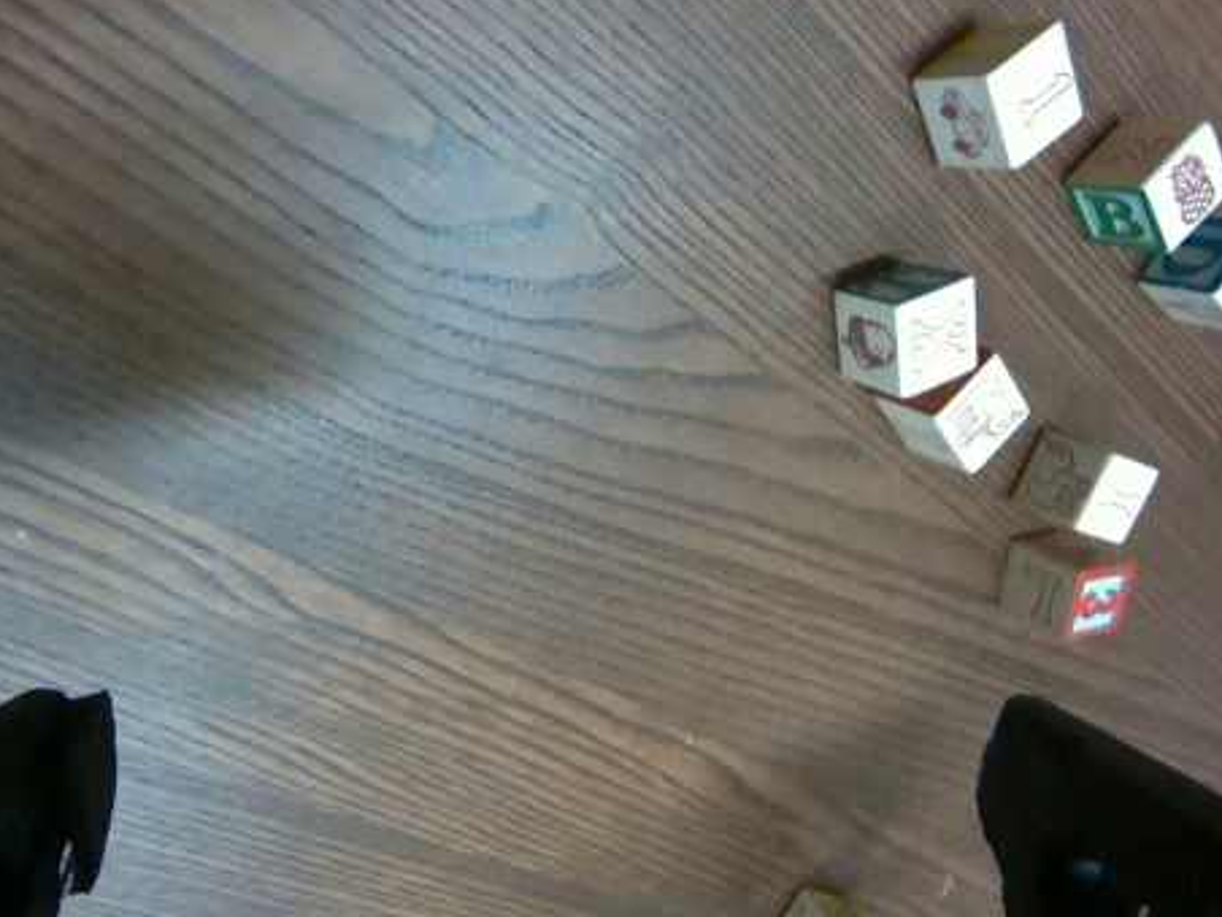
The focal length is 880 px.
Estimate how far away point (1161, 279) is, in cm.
32.0
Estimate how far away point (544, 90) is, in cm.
23.0
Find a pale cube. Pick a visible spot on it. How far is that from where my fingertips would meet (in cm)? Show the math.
Where the fingertips would meet: at (506, 745), depth ~ 9.5 cm
Pale cube: at (993, 90), depth ~ 24.2 cm
Ahead = object depth - fingertip depth = 24.2 - 9.5 = 14.7 cm
Right of the fingertips ~ 13.4 cm
Down from the fingertips ~ -12.9 cm
Straight-line distance = sqrt(ahead**2 + right**2 + down**2) = sqrt(14.7**2 + 13.4**2 + (-12.9)**2) = 23.7 cm
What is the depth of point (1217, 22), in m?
0.30
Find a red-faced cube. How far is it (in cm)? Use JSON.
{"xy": [1066, 574], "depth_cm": 32.9}
